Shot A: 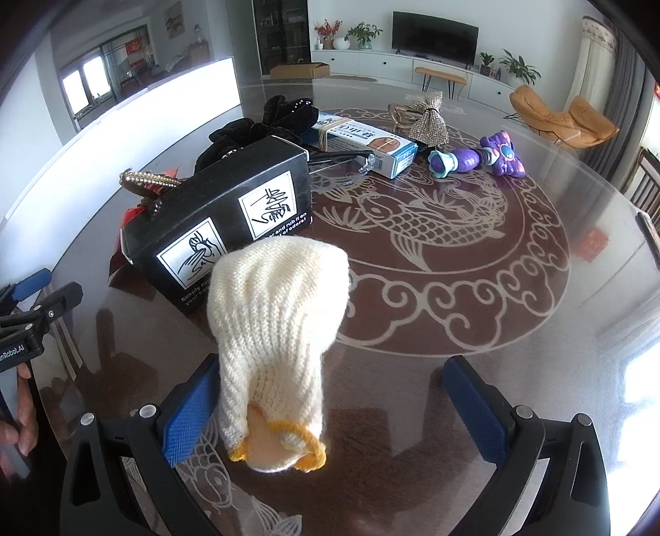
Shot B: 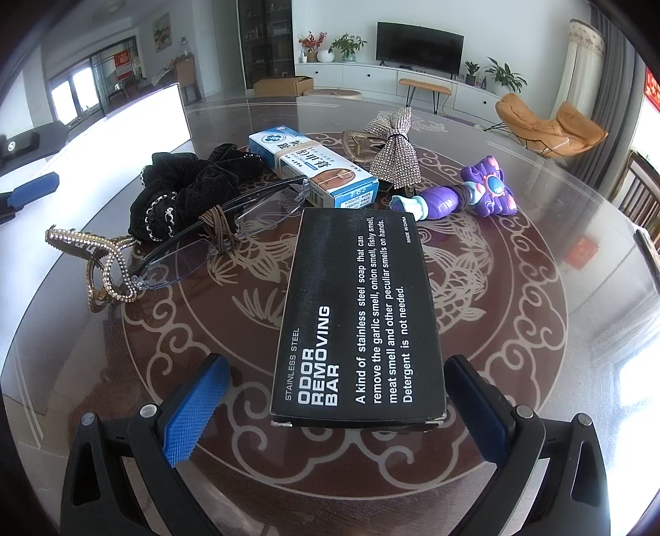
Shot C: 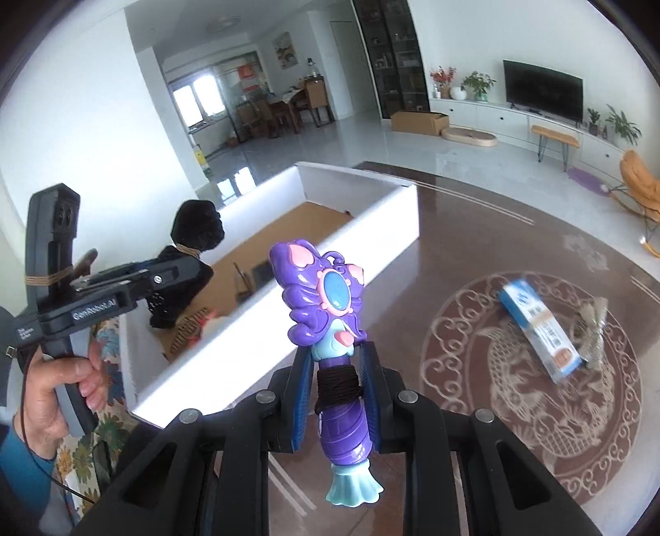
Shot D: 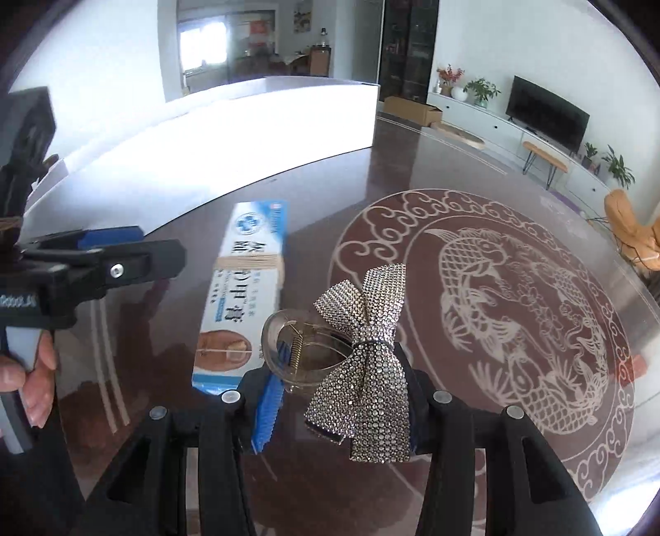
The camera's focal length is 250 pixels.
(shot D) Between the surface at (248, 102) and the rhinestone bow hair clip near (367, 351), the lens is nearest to the rhinestone bow hair clip near (367, 351).
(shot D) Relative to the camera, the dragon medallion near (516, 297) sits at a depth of 151 millimeters.
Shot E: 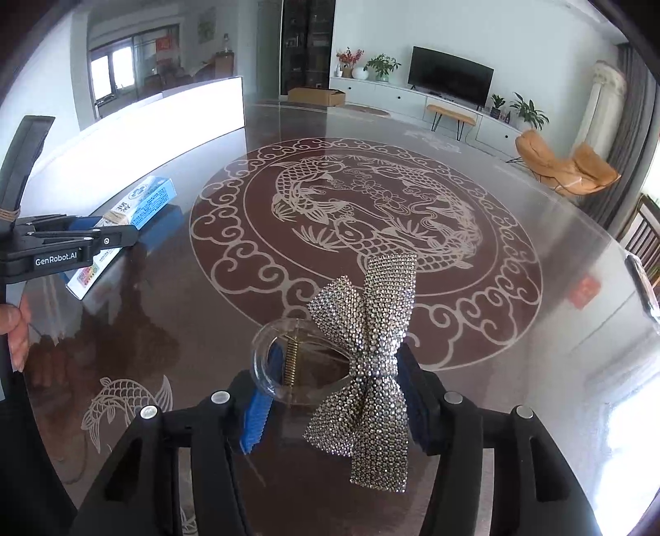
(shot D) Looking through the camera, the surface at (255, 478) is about 82 millimeters away.
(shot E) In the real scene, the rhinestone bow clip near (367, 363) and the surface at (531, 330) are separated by 143 millimeters, point to point.
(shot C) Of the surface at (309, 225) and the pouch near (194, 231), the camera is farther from the surface at (309, 225).
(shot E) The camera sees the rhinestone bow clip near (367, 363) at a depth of 94 millimeters.
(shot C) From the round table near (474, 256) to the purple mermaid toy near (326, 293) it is 331 millimeters.
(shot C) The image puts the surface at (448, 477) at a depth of 43 millimeters.
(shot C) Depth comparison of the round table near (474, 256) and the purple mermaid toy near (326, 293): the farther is the round table.
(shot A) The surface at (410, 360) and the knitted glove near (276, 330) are 70 millimeters apart.
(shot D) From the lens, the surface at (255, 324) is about 116 millimeters away.
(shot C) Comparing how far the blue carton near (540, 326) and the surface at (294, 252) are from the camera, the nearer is the surface at (294, 252).
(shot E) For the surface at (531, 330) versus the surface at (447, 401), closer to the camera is the surface at (447, 401).
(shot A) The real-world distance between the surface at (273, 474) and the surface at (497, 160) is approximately 301 millimeters.
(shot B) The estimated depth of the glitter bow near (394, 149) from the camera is 160 millimeters.
